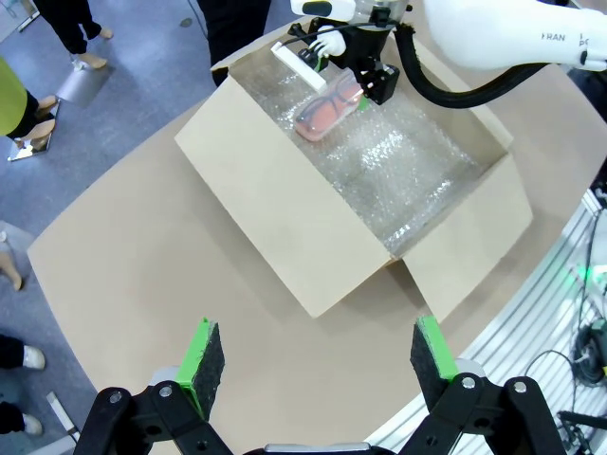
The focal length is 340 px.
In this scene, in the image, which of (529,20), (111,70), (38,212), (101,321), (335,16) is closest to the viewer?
(529,20)

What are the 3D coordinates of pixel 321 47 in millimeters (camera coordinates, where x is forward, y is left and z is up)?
(354, -21, 212)

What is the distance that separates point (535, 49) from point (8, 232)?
218.3 centimetres

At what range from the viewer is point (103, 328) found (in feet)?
1.518

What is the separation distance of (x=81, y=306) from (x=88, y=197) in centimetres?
18.6

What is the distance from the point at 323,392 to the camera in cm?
45.5

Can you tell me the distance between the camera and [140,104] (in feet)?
5.174

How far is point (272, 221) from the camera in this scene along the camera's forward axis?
0.443 metres

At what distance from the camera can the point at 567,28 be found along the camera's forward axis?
0.193 metres

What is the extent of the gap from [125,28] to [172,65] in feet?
1.916

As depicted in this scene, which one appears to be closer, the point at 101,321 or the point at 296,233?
the point at 296,233

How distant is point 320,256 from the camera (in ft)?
1.402

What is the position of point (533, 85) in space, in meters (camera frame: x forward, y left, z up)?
(0.597, -0.515, 0.329)

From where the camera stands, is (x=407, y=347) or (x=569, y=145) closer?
(x=407, y=347)

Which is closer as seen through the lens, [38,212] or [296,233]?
[296,233]

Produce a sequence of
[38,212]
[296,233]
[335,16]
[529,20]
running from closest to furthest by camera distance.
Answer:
[529,20] → [335,16] → [296,233] → [38,212]

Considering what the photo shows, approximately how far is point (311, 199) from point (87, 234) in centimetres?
37.9

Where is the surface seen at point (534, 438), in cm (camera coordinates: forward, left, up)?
(6.3, -6.0, -5.4)

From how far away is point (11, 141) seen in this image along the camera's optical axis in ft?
4.960

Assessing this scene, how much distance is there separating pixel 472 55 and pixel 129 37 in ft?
7.156

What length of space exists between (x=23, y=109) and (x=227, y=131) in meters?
1.634

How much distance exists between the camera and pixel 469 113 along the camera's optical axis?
47.0 cm

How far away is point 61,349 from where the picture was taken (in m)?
1.298
